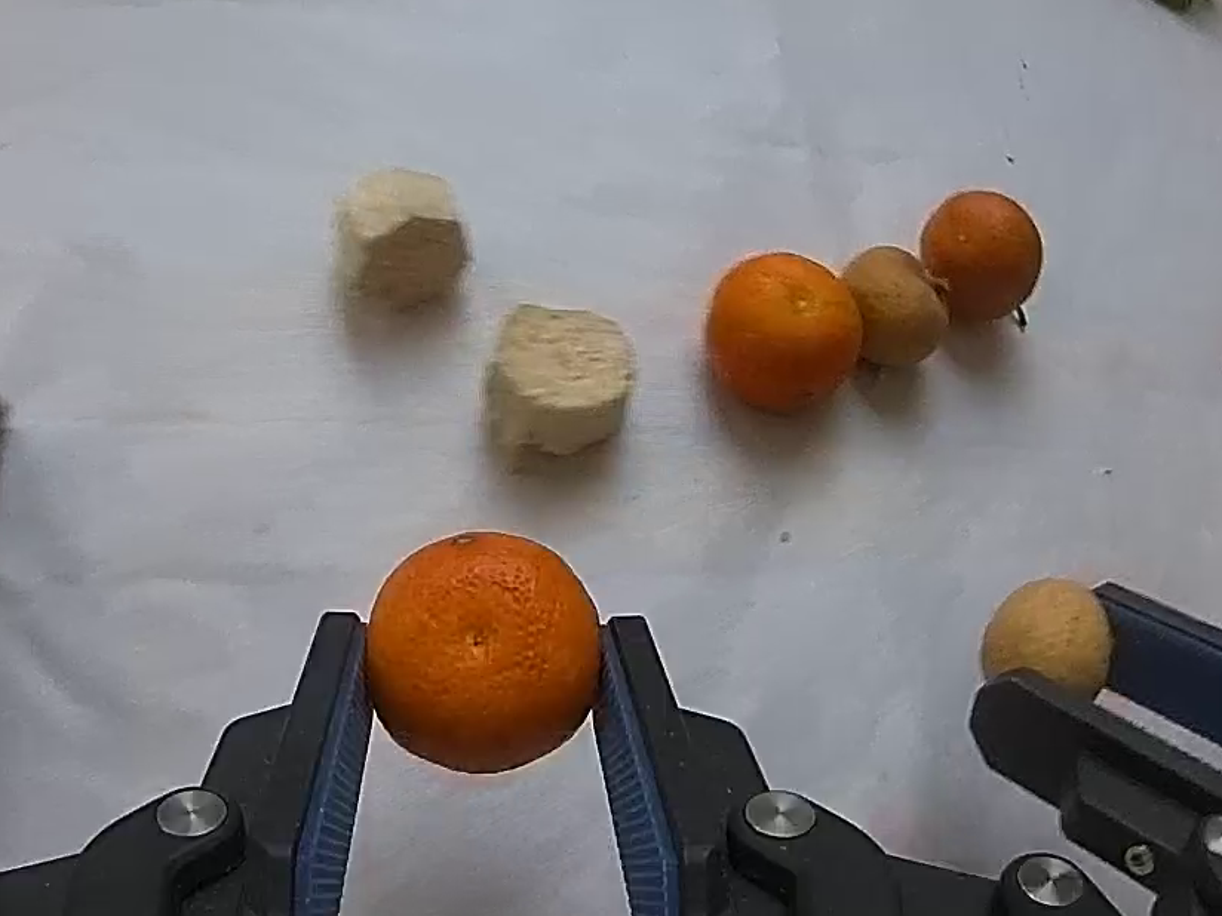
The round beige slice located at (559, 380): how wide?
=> It measures about 0.029 metres.
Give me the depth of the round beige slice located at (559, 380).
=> The camera is 0.172 metres from the round beige slice located at (559, 380).
